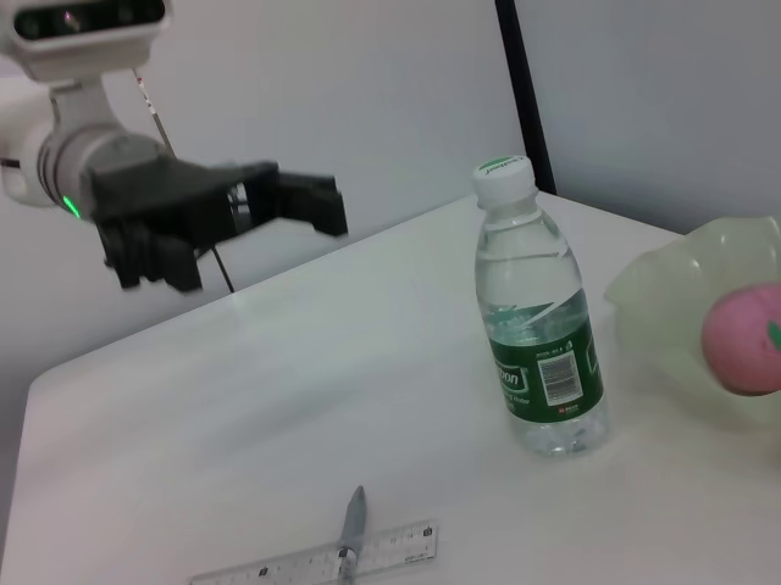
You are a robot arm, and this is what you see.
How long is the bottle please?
18 centimetres

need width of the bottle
6 centimetres

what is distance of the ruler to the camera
42 centimetres

